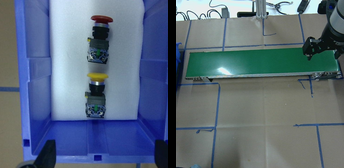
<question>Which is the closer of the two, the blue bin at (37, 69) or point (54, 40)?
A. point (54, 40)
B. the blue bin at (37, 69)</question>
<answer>B.</answer>
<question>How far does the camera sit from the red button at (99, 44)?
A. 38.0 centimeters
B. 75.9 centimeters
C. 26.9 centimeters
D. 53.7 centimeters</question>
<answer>C.</answer>
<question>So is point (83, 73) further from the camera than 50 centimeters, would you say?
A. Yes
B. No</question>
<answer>B.</answer>
